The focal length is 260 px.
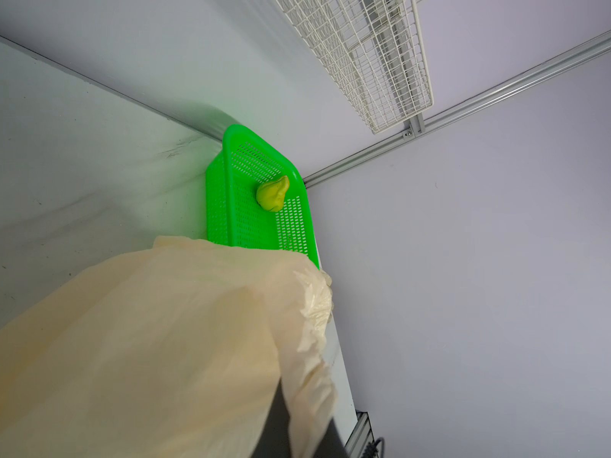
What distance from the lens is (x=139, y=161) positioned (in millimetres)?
389

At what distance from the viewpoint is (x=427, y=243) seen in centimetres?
75.1

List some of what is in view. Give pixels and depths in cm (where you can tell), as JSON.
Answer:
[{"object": "yellow-green pear", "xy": [272, 194], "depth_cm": 59.3}, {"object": "bag", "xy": [141, 337]}]

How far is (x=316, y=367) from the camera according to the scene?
0.086m

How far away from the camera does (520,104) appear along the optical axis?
666 mm

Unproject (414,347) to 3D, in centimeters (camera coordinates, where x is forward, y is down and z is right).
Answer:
(75.3, 31.9, 31.4)

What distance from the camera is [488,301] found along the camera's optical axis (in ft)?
2.219

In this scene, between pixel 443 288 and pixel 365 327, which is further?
pixel 365 327

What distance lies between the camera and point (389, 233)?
31.55 inches

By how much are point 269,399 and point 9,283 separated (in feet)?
0.892

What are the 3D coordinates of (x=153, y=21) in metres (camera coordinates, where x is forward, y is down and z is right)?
(0.327, -0.251, -0.196)

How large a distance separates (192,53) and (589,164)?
33.81 inches

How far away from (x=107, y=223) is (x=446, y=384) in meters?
0.845

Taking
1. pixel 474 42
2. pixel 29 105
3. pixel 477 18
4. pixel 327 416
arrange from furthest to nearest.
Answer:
pixel 474 42
pixel 477 18
pixel 29 105
pixel 327 416

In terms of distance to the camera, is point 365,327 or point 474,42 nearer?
point 474,42

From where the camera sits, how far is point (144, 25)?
12.88 inches

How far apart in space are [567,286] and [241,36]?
836mm

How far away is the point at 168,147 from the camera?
44.3 cm
